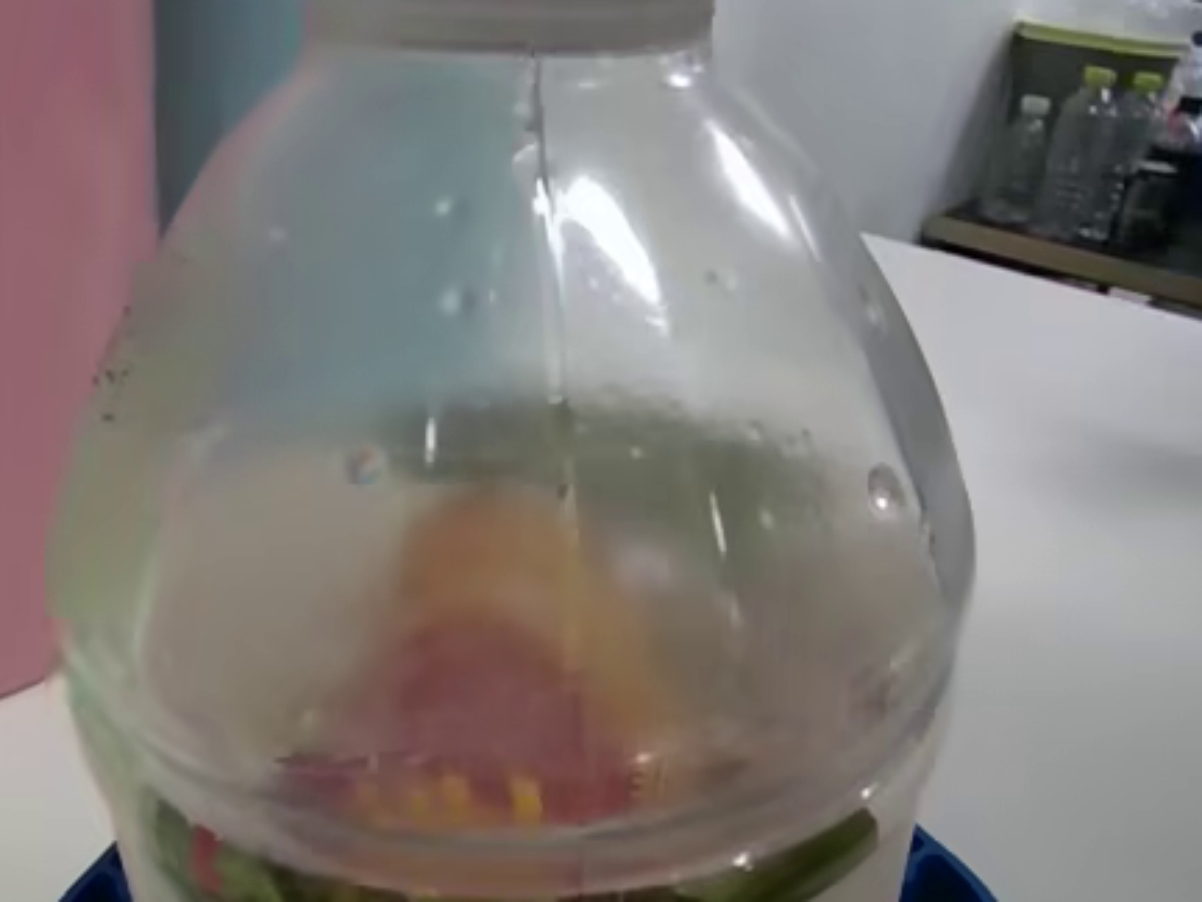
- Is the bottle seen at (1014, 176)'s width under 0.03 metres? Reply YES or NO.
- NO
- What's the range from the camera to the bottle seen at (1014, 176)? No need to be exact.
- About 1.4 metres
